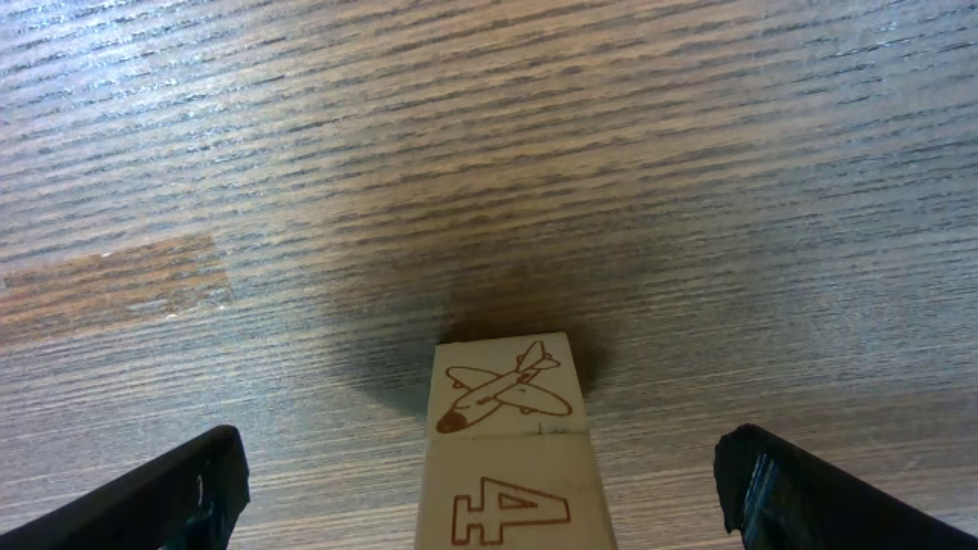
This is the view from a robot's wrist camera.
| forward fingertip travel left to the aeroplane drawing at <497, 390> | 9 millimetres |
